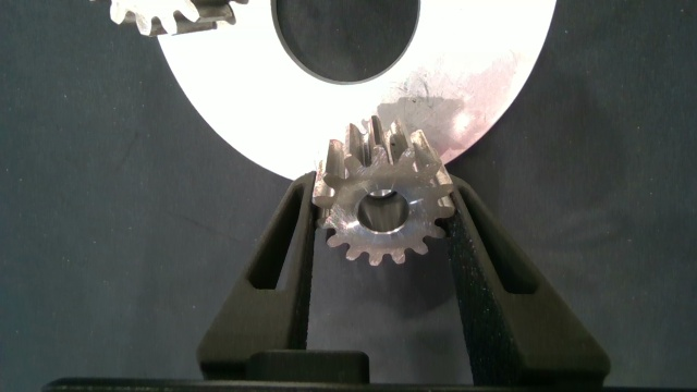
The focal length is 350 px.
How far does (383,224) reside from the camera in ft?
0.375

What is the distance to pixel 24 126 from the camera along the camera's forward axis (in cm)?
15.4

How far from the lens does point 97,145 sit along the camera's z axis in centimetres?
15.6

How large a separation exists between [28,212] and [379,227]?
0.182 metres

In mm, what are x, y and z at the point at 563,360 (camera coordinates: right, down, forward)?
(39, 30, 63)

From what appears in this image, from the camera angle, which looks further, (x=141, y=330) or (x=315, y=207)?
(x=141, y=330)

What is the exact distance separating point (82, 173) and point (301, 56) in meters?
0.119

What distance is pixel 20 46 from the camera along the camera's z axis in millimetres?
138

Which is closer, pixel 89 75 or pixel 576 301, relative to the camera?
pixel 89 75

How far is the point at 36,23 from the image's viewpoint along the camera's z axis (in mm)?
134

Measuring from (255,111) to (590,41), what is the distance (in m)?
0.126

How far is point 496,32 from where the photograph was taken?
12.1 centimetres

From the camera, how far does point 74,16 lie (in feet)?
0.432

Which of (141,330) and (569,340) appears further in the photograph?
(141,330)

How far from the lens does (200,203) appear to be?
6.60 inches

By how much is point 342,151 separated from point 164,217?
109 mm

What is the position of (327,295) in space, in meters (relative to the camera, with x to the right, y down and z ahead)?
(-0.011, 0.054, 0.191)

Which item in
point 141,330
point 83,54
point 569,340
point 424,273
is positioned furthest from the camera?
point 141,330

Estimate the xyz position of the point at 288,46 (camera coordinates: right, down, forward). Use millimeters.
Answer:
(-22, -55, 130)

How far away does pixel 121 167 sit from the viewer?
6.34 inches

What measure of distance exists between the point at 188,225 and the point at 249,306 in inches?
4.64

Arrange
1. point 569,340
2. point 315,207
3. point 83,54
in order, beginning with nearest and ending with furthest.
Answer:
point 569,340 < point 315,207 < point 83,54

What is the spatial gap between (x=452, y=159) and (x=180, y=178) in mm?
122
